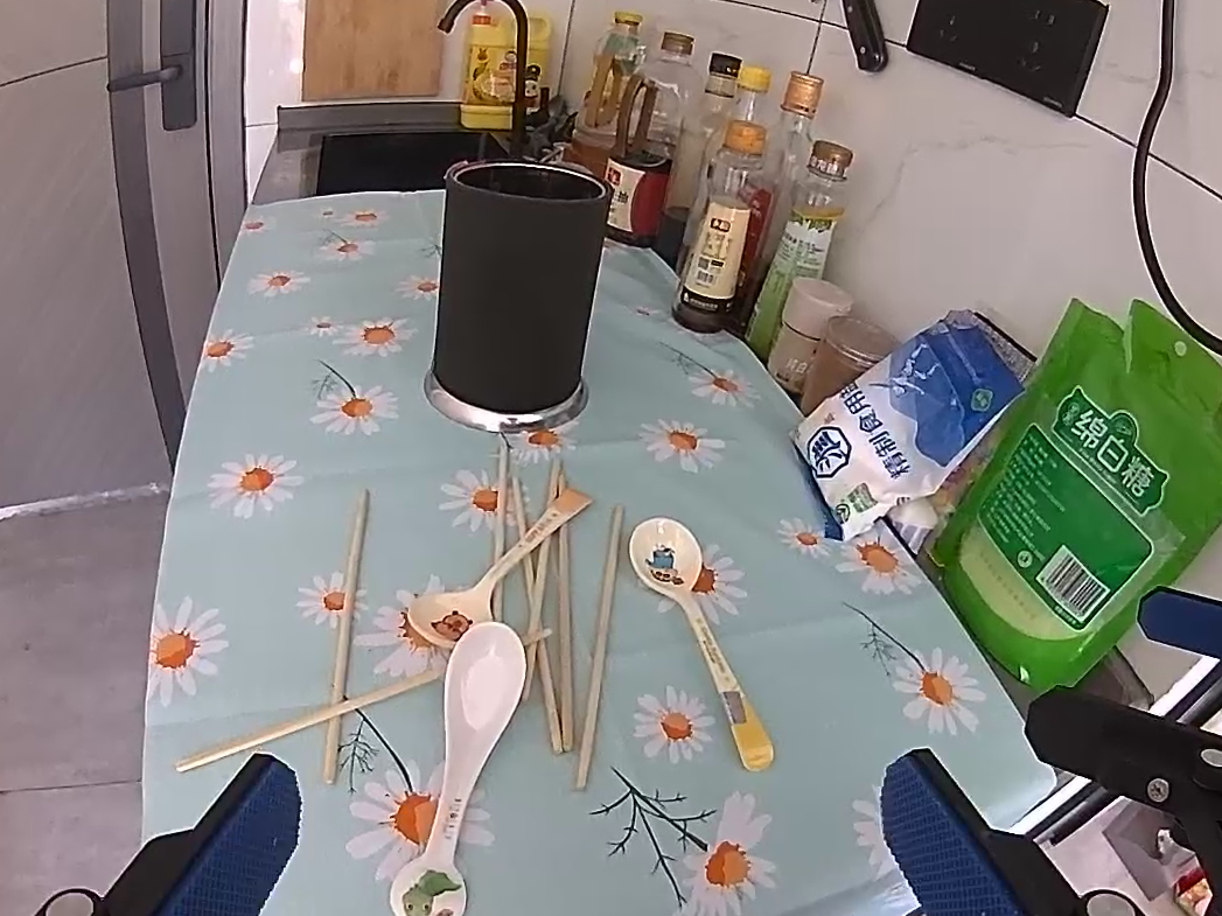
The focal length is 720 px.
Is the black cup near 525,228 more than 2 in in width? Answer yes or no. yes
